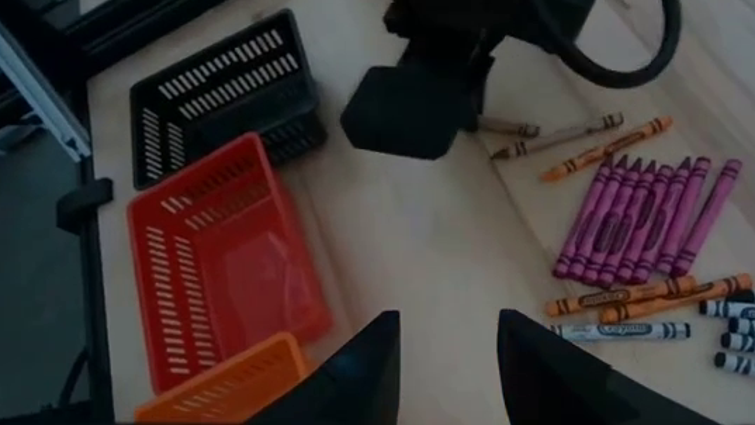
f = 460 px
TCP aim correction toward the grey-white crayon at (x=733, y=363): 6.4 inches to the right, 3.4 inches down
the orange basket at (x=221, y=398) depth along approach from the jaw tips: 5.5 inches
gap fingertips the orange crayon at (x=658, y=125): 10.6 inches
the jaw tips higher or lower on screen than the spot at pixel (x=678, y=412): higher
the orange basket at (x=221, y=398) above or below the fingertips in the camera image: below
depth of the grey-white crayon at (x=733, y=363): 9.5 inches
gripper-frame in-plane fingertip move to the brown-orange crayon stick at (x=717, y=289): 6.5 inches to the right, 2.2 inches down
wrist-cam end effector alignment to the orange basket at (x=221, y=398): 5.0 inches to the left, 5.3 inches down
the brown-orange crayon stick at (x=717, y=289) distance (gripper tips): 8.7 inches
